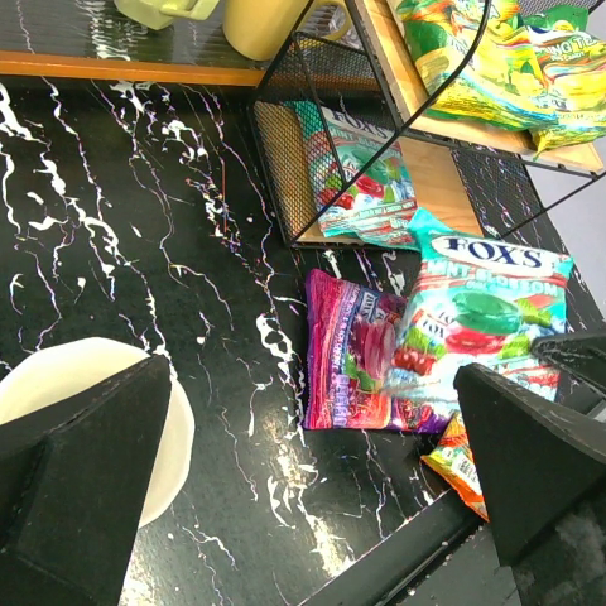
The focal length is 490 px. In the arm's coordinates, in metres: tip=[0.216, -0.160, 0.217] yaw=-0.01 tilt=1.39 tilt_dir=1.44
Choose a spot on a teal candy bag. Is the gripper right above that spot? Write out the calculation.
Teal candy bag: pixel (487, 296)
Where the gripper would land: (200, 434)
Gap right in the picture: about 0.198 m
Gap up in the picture: about 0.124 m
Picture right, in the arm's axes = (cos(yaw), sin(yaw)) = (cos(-0.01), sin(-0.01)) = (1.000, -0.010)
Picture up, in the arm's axes = (-sin(yaw), cos(yaw)) = (0.010, 1.000)
Move = gap right * picture right + gap up * picture up = 0.198 * (1.000, -0.010) + 0.124 * (0.010, 1.000) = (0.199, 0.122) m
Goal = tip + move = (0.216, -0.160) + (0.199, 0.122) = (0.415, -0.038) m
Length of the move = sqrt(0.199^2 + 0.122^2) = 0.233 m
Lined up (within 0.02 m)? 0.233 >= 0.02, so no
